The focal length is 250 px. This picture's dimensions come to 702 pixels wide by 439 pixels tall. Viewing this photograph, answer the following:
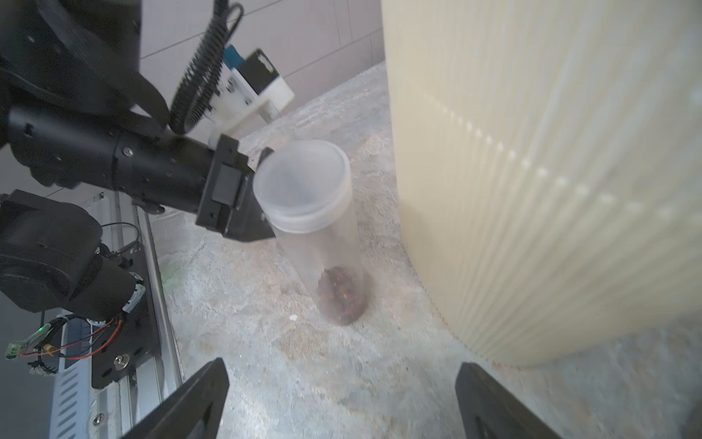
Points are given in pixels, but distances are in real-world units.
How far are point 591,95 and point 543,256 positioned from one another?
0.206ft

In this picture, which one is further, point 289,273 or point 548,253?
point 289,273

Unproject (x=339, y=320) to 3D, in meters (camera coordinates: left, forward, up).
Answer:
(0.001, 0.259, -0.086)

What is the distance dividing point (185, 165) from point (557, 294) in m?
0.24

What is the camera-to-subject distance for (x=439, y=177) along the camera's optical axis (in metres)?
0.14

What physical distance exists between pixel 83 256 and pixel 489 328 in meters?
0.40

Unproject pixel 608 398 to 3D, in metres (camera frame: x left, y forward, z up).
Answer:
(-0.213, 0.193, -0.122)

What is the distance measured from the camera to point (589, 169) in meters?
0.07

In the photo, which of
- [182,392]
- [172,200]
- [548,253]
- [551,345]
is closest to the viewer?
[182,392]

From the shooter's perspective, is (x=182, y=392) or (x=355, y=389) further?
(x=355, y=389)

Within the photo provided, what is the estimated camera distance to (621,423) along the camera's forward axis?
7.26 inches

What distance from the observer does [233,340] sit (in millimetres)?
285

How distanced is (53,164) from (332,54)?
61.9 cm

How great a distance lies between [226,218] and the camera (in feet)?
0.63

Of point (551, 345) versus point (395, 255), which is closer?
point (551, 345)

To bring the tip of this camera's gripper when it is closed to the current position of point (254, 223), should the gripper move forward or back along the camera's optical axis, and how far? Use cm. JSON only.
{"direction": "forward", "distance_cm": 10.6}

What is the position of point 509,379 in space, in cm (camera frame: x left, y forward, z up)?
(-14.6, 21.2, -11.8)

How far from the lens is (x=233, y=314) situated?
0.30m

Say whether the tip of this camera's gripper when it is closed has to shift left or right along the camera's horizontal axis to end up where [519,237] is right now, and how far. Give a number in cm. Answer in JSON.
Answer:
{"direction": "right", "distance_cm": 7.8}

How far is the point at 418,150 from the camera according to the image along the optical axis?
154mm

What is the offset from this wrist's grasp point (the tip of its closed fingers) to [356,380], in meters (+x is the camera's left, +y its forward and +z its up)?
(-0.015, 0.141, -0.081)

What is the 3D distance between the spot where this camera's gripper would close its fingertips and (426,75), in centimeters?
12.7

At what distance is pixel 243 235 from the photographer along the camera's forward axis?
0.647 ft

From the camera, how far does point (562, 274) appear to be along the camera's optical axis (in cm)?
10.4

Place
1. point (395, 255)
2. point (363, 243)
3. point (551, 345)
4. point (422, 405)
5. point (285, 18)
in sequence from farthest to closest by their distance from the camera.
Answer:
point (285, 18) → point (363, 243) → point (395, 255) → point (422, 405) → point (551, 345)

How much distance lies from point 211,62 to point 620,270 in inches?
8.99

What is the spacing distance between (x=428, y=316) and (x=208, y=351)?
9.80 inches
